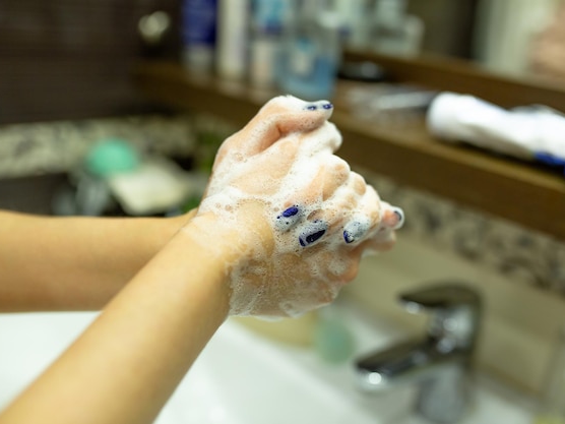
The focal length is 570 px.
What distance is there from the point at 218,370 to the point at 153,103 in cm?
53

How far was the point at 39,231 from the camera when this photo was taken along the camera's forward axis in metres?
0.52

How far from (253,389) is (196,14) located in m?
0.61

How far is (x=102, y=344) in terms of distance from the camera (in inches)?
12.9

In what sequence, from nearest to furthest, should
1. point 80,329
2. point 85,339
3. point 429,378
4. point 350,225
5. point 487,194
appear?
point 85,339 < point 350,225 < point 487,194 < point 429,378 < point 80,329

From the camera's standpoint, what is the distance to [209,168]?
1.08 meters

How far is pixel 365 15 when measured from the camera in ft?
2.93

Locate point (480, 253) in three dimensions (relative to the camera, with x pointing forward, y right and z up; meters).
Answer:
(0.77, 0.26, -0.06)

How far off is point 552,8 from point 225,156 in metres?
0.50

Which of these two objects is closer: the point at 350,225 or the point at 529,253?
the point at 350,225

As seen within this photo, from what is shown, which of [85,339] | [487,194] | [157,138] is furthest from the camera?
[157,138]

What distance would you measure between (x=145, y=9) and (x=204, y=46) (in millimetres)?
127

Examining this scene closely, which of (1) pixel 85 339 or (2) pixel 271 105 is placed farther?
(2) pixel 271 105

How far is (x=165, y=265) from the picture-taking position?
372 millimetres

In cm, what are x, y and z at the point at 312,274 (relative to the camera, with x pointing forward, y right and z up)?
(46, 2, -5)

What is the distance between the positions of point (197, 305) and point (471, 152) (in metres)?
0.35

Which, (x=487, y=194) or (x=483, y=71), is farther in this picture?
(x=483, y=71)

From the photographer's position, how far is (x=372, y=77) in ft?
2.75

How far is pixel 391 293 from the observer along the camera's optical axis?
89 centimetres

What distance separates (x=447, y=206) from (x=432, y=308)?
19 cm

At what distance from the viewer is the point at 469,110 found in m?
0.59

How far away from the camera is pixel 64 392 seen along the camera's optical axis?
308mm

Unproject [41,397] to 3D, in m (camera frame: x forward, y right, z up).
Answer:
(0.31, -0.13, -0.10)
